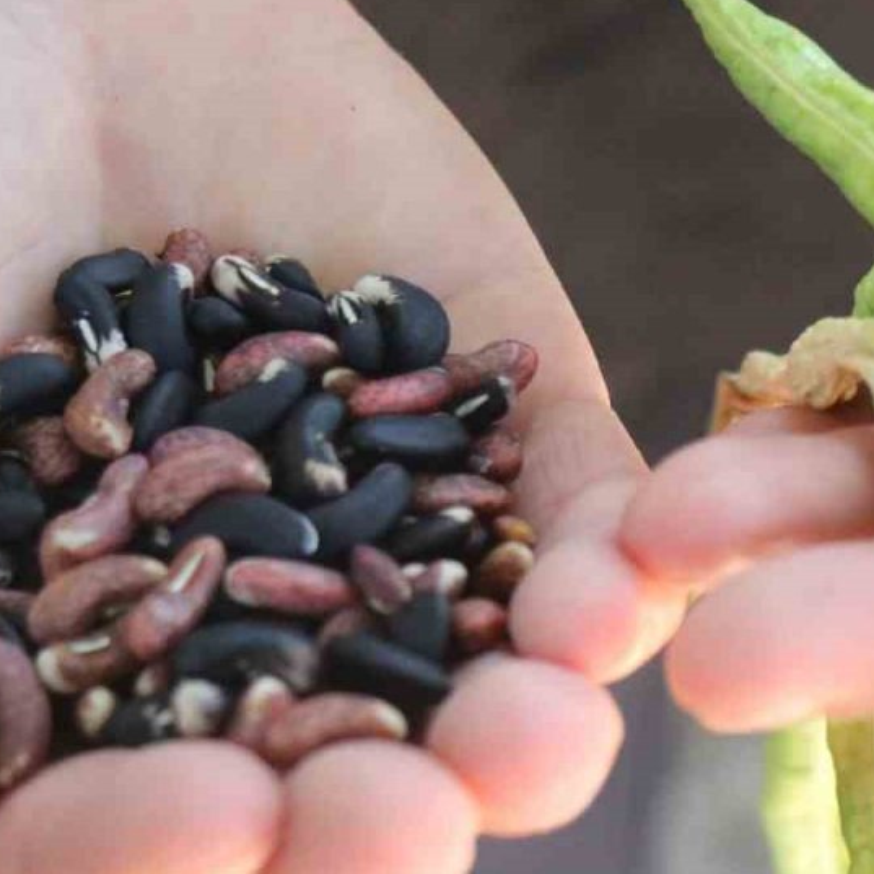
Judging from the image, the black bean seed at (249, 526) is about 0.012 m long.
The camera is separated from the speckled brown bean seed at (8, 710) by 0.222 m.
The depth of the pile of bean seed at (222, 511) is 0.247 m.
